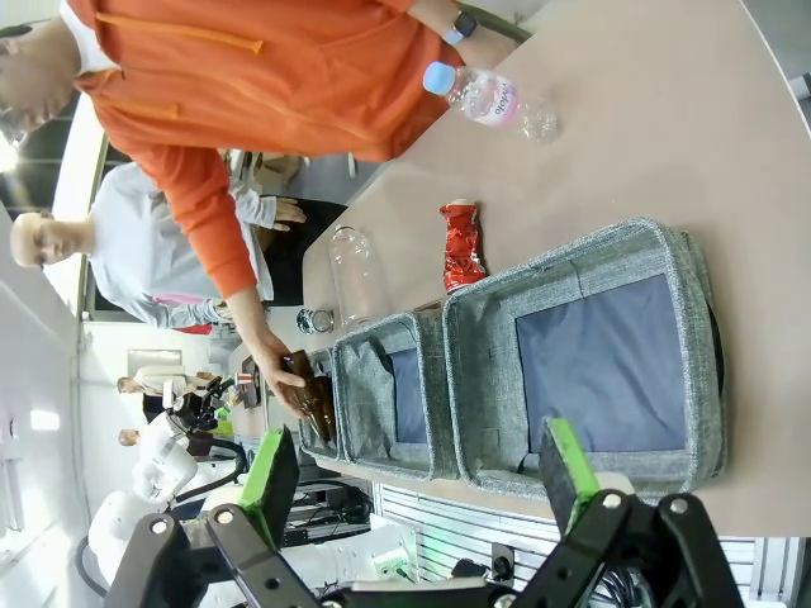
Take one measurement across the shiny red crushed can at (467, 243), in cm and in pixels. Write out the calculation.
Actual span ~ 4.6 cm
Edges: (446, 247), (480, 242)
Span in the image = sqrt((480 - 446)**2 + (247 - 242)**2) = 34 px
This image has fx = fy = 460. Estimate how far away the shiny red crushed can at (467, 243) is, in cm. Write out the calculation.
Distance from the camera = focal length * actual span / span in the image = 460 * 4.6 / 34 = 62.2 cm
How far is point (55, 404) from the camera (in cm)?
359.2
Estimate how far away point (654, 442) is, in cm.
36.5
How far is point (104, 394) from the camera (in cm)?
464.5
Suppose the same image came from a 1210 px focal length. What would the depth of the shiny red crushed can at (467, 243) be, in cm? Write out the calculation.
Distance from the camera = focal length * actual span / span in the image = 1210 * 4.6 / 34 = 163.7 cm
